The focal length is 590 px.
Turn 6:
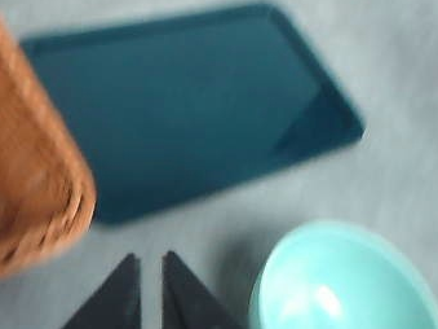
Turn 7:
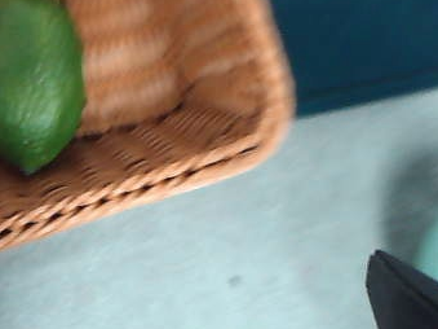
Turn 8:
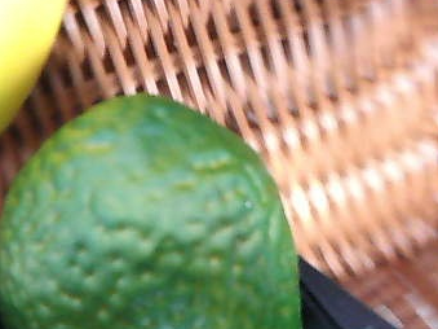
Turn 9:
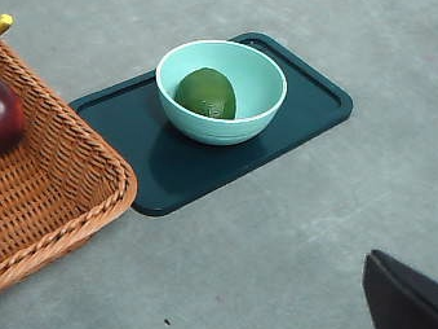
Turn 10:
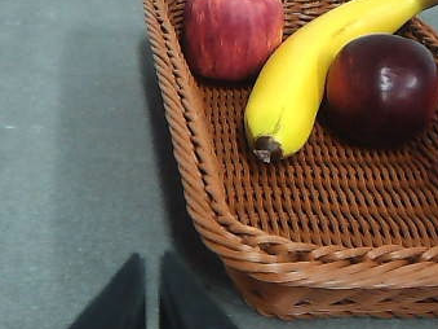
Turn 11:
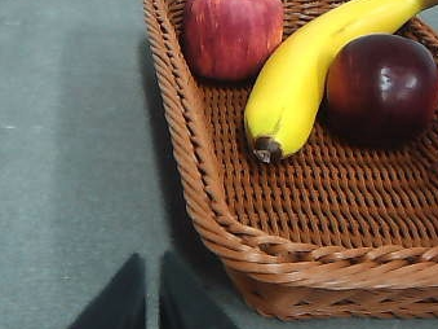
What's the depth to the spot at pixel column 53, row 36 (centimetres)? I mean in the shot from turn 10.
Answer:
The camera is 45.7 cm from the spot at pixel column 53, row 36.
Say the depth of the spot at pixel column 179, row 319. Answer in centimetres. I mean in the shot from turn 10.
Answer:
9.3 cm or so.
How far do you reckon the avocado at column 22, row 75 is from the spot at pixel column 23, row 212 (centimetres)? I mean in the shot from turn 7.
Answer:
About 5.8 cm, straight-line.
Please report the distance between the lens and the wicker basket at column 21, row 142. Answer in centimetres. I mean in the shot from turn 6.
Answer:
Somewhere near 33.6 cm.
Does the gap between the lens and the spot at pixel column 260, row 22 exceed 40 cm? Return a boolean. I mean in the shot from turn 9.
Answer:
True
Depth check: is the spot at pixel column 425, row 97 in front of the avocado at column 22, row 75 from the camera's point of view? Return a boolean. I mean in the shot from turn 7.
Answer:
False
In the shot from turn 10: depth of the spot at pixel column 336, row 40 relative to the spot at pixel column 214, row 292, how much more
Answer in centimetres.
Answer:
About 11.2 cm.
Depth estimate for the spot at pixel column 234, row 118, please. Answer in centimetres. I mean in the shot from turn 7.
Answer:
Approximately 28.0 cm.
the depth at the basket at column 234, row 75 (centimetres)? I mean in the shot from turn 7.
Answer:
About 28.1 cm.
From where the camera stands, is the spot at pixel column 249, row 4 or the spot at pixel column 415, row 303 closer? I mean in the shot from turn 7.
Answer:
The spot at pixel column 415, row 303.
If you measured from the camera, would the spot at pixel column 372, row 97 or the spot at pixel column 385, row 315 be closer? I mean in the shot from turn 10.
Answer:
Closer: the spot at pixel column 385, row 315
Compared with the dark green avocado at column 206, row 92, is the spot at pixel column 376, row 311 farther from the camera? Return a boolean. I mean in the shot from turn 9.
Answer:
False
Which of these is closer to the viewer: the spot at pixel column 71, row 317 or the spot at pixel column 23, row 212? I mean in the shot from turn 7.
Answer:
Pretty sure it's the spot at pixel column 23, row 212.
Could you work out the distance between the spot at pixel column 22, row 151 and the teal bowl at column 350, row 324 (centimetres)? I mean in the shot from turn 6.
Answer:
Estimated: 23.8 cm.
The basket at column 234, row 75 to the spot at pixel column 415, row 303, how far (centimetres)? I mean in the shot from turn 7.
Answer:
~18.9 cm
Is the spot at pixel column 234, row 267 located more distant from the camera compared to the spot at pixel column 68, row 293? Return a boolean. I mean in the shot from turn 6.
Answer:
True
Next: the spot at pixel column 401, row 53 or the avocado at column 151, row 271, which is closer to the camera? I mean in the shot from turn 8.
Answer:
The avocado at column 151, row 271.
